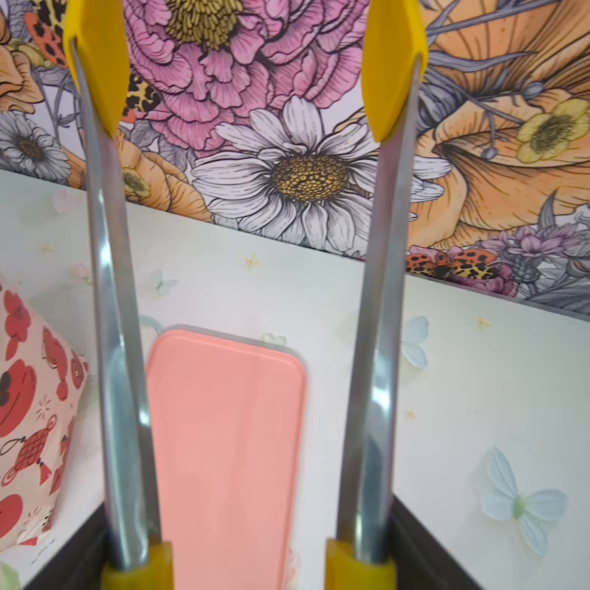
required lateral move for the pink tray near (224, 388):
Left.
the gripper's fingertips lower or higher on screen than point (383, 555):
Higher.
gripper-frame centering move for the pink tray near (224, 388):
37 mm to the left / 195 mm down.
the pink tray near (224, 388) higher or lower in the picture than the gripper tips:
Higher.
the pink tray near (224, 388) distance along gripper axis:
284 mm.
